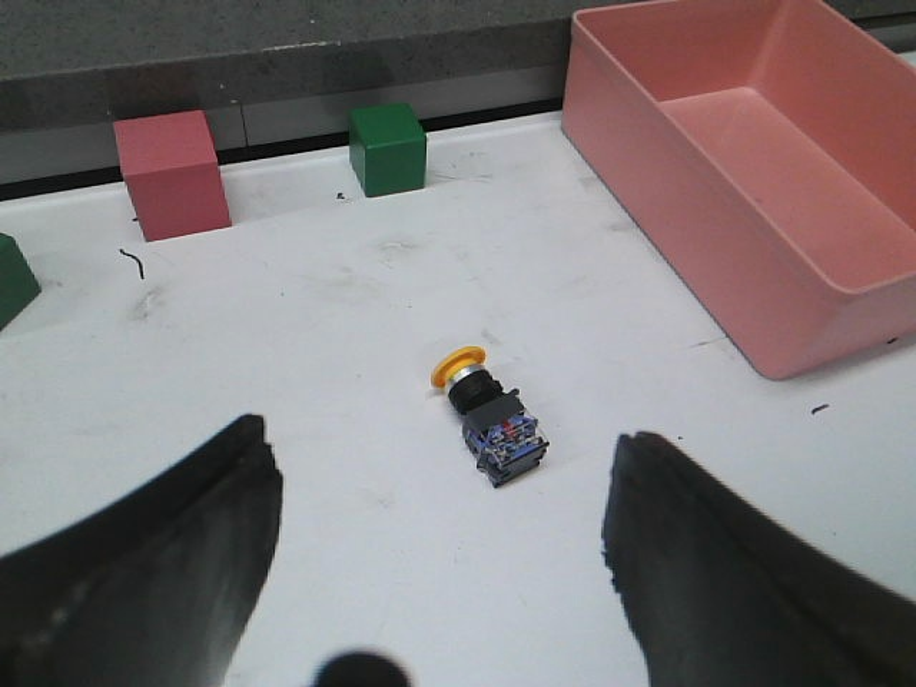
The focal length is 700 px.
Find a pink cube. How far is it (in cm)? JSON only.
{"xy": [166, 153], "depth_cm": 46.5}
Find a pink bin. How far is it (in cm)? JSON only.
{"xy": [749, 128], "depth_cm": 64.7}
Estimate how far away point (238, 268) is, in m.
0.488
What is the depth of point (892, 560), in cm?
39.5
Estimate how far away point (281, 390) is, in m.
0.430
